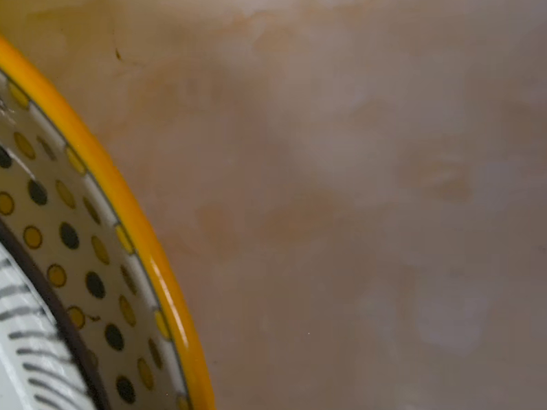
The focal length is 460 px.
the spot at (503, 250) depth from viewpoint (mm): 109
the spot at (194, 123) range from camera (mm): 104
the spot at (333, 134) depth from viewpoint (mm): 105
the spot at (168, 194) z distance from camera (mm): 106
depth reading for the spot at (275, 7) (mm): 101
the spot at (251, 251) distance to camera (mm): 108
